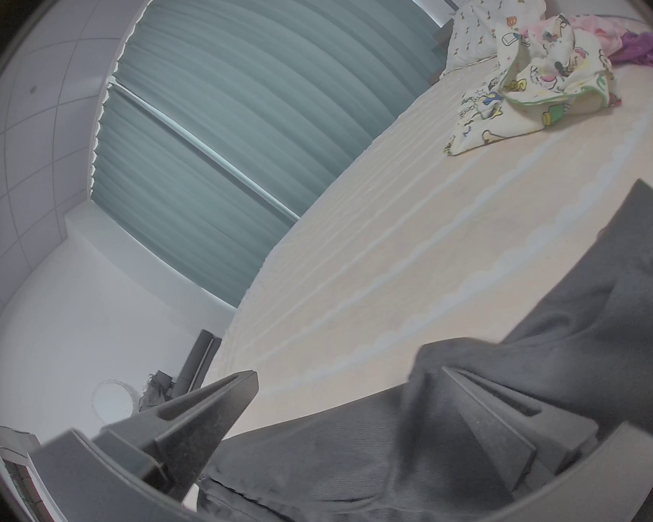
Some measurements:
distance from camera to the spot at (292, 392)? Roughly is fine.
21 centimetres.
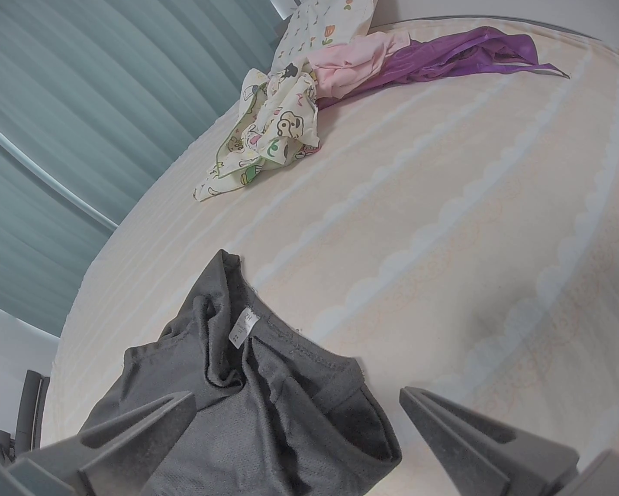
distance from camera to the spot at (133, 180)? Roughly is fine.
123 centimetres.
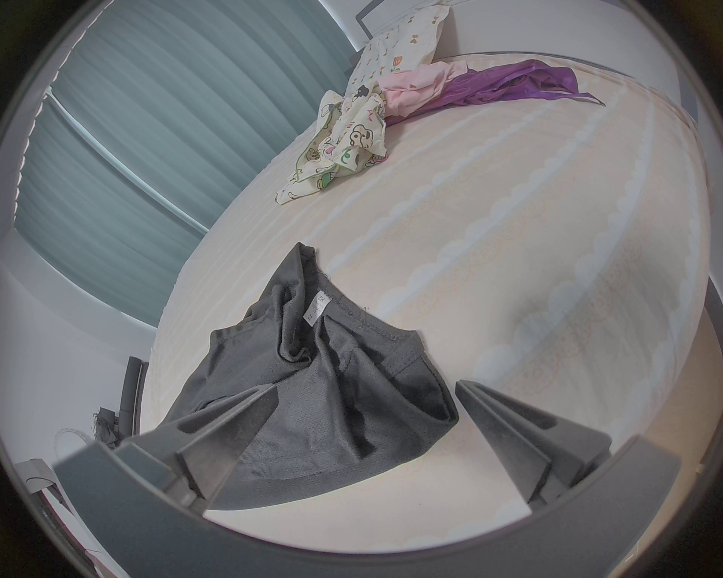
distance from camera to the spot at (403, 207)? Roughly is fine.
18 centimetres.
